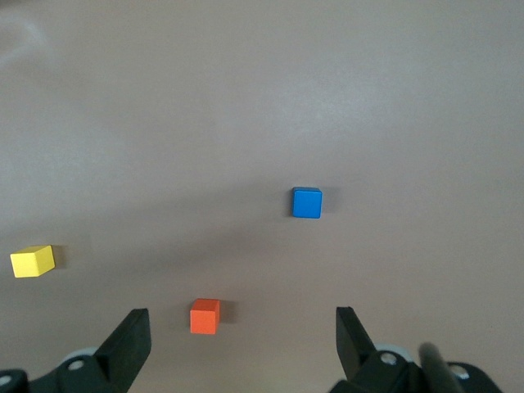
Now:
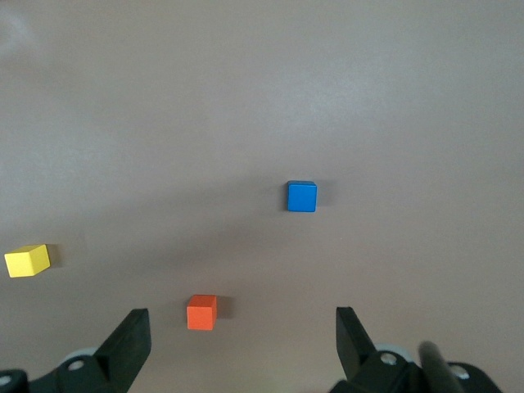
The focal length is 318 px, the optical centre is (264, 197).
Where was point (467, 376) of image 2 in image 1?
on the gripper
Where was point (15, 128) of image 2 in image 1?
[26, 129]
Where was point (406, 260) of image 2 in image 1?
[409, 268]
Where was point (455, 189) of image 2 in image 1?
[459, 198]
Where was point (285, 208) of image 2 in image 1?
[290, 214]
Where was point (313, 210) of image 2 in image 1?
[318, 216]
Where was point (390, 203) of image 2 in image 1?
[394, 211]
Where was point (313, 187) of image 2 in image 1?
[319, 194]
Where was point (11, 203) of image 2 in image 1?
[18, 204]
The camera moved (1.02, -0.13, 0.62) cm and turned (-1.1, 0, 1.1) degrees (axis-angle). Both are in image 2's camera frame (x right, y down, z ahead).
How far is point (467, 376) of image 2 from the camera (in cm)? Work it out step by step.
Same point in image 1: it moves with the camera, so can't triangulate
Estimated depth: about 9.2 cm
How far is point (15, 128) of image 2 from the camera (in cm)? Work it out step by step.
Same point in image 1: (26, 129)
Lens distortion: small
Without the rotation = (26, 129) rotated by (1.1, 0, -1.1) degrees = (24, 127)
Disparity in x = 24 - 15 = 9 px, too small to triangulate
Estimated depth: about 60.9 cm
